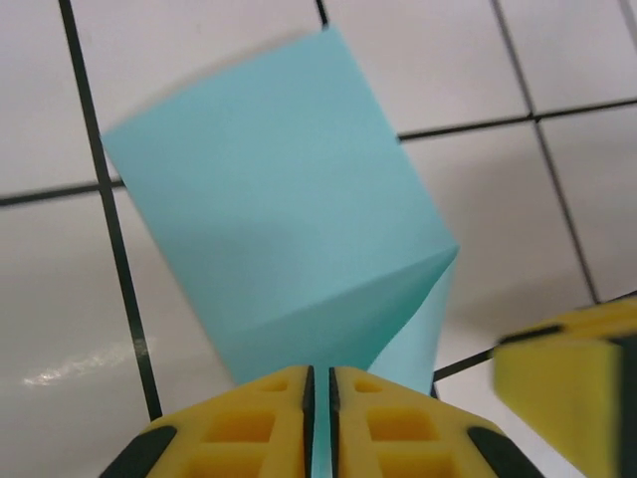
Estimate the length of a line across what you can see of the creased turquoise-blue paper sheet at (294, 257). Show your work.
True size ≈ 10.7 cm
Edge pixels: (196, 313), (422, 187)
Apparent size = √((422 - 196)² + (313 - 187)²) = 259 px
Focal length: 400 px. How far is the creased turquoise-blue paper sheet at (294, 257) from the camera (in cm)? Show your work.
Distance = focal length · true size / apparent size = 400 · 10.7 / 259 = 16.5 cm
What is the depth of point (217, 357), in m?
0.136
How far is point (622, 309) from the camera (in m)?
0.128
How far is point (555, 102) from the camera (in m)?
0.206
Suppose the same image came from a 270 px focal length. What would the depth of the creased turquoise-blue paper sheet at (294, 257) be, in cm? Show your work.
Distance = focal length · true size / apparent size = 270 · 10.7 / 259 = 11.2 cm
